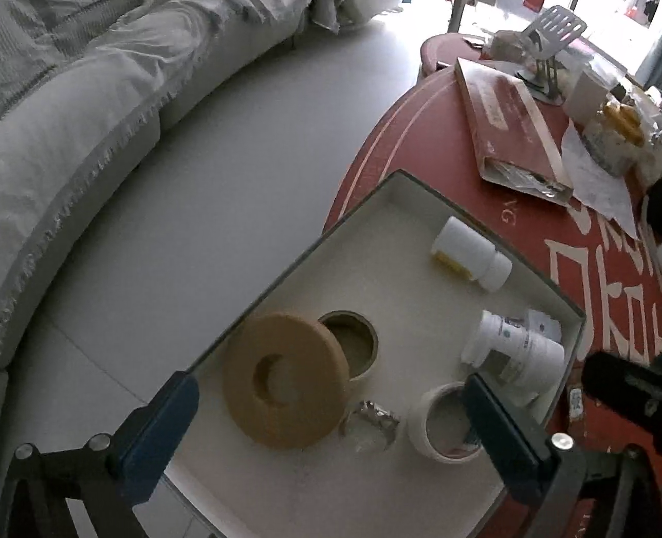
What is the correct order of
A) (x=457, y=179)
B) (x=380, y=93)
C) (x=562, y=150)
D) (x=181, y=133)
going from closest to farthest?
(x=457, y=179)
(x=562, y=150)
(x=181, y=133)
(x=380, y=93)

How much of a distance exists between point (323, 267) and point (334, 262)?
0.01 metres

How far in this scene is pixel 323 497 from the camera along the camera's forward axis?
16.7cm

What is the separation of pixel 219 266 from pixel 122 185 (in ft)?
1.69

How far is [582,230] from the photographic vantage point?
0.921 feet

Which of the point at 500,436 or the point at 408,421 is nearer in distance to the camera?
the point at 500,436

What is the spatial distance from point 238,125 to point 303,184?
377 mm

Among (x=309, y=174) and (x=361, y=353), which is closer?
(x=361, y=353)

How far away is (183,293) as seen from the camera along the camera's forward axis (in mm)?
703

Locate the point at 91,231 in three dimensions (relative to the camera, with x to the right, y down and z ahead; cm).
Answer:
(-74.5, -12.8, 77.3)

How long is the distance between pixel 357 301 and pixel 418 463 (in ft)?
0.41

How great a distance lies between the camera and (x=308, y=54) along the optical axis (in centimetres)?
127.2

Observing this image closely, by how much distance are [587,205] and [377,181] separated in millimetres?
281

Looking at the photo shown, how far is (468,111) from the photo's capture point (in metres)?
0.35

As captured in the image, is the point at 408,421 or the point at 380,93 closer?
the point at 408,421

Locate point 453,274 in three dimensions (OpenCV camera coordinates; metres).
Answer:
(0.100, 0.004, 0.244)

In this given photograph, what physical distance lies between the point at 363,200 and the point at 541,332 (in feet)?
0.58

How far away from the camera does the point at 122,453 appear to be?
0.185 ft

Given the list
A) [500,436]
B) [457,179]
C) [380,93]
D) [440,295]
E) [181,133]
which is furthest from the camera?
[380,93]

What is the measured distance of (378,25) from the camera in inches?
60.68

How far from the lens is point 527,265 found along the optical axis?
0.718 feet

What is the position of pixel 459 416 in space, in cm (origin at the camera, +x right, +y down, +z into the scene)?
(9.1, 10.3, 19.2)

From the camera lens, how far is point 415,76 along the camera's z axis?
1.22 m
